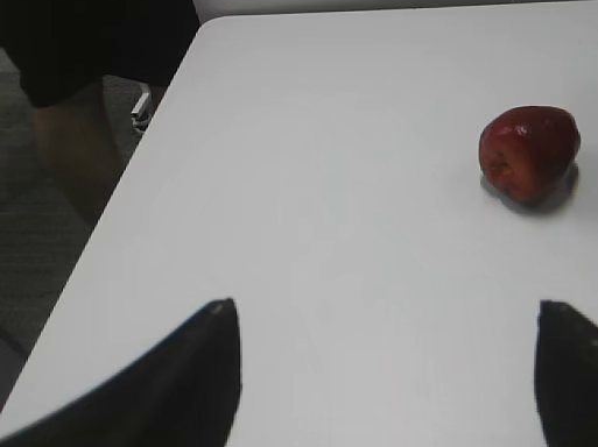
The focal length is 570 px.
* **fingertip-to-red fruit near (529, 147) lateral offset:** Right: 10.9 cm
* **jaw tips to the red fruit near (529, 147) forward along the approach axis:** 30.5 cm
